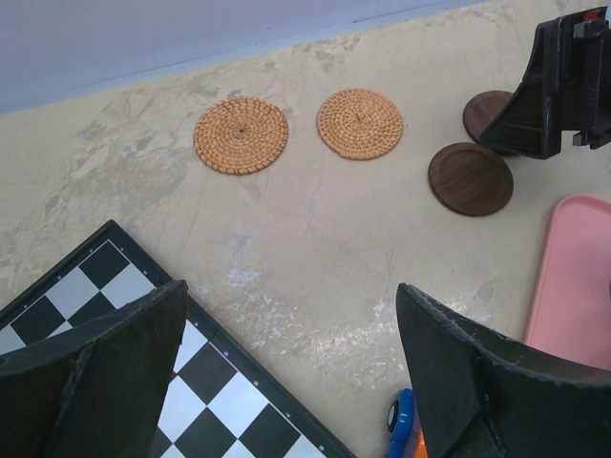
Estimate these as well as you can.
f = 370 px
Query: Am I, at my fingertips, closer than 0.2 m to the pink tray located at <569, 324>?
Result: No.
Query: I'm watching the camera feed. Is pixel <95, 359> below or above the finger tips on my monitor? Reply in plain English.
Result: Pixel <95, 359> appears below the finger tips in the shot.
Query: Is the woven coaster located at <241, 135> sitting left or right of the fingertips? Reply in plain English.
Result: Relative to the gripper, the woven coaster located at <241, 135> is on the left.
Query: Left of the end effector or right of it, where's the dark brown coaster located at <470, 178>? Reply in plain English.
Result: With respect to the fingers, the dark brown coaster located at <470, 178> is located on the right.
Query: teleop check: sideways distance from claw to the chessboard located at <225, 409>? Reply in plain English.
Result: The sideways correction needed to align the end effector with the chessboard is 0.060 m to the left.
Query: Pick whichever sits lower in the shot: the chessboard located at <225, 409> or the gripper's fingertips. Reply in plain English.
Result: In the shot, the chessboard located at <225, 409> appears lower than the gripper's fingertips.
